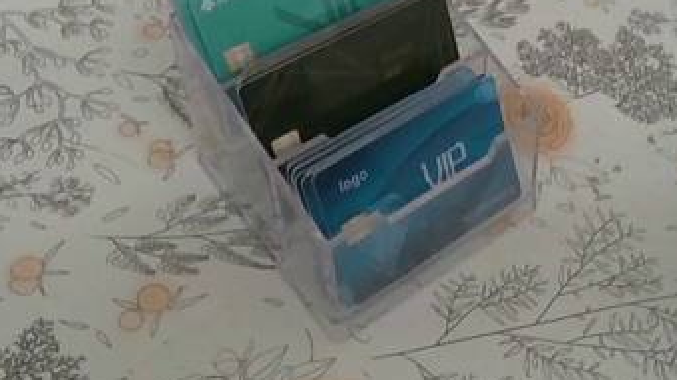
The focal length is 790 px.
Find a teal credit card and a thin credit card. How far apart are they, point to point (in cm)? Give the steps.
Teal credit card: pixel (257, 6), depth ≈ 28.8 cm
Thin credit card: pixel (333, 78), depth ≈ 28.3 cm
Difference in the image plane ≈ 3.9 cm
Depth difference = 28.8 - 28.3 = 0.5 cm
Total distance = √(difference in the image plane² + depth difference²) = √(3.9² + 0.5²) = 3.9 cm
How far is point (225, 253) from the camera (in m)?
0.300
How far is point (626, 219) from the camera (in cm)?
33.0
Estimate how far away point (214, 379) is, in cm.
27.2
